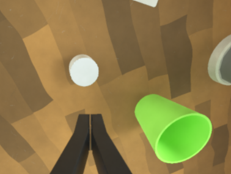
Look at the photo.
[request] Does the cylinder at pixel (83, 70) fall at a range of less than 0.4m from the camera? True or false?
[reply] true
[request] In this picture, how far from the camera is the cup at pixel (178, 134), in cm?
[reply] It's 30.7cm away.
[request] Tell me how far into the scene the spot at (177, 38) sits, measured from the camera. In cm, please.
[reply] About 30.9cm from the camera.
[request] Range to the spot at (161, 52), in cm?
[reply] About 30.8cm from the camera.
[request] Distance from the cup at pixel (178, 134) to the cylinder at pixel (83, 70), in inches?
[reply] The distance is about 7.8in.
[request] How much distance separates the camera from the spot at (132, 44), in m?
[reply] It's 0.286m away.
